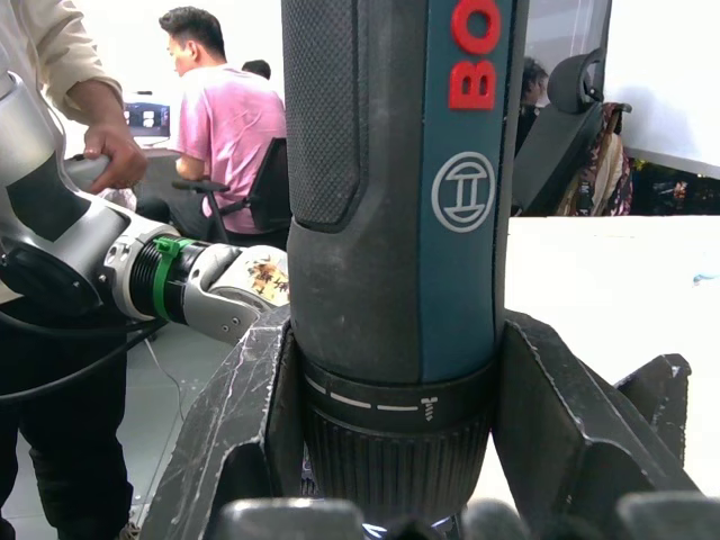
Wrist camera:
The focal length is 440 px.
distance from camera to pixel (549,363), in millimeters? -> The camera is 67 mm from pixel (549,363).
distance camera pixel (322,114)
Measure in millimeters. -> About 62 mm.
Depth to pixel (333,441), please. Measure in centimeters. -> Roughly 7.7 cm.
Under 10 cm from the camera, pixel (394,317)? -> Yes
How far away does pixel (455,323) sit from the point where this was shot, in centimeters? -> Pixel (455,323) sits about 6.8 cm away.
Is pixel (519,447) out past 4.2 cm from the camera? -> Yes
